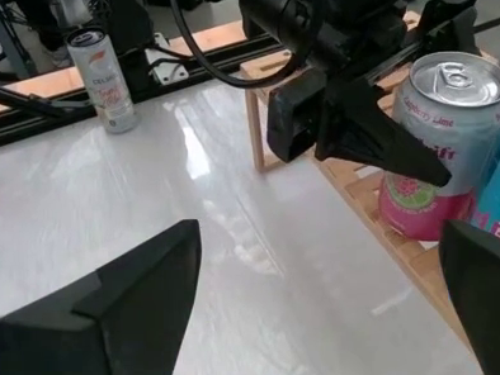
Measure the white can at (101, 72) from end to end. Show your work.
Real size ≈ 15.8 cm
Endpoints: (82, 29), (126, 129)
Size in the image = sqrt((126 - 82)^2 + (129 - 29)^2) = 109 px
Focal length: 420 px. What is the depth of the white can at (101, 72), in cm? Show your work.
Depth = focal length * real size / size in the image = 420 * 15.8 / 109 = 60.9 cm
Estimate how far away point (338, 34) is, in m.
0.252
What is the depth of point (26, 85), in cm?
76.9
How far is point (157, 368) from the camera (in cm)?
7.9
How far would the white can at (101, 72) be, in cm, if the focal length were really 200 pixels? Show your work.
Depth = focal length * real size / size in the image = 200 * 15.8 / 109 = 29.0 cm
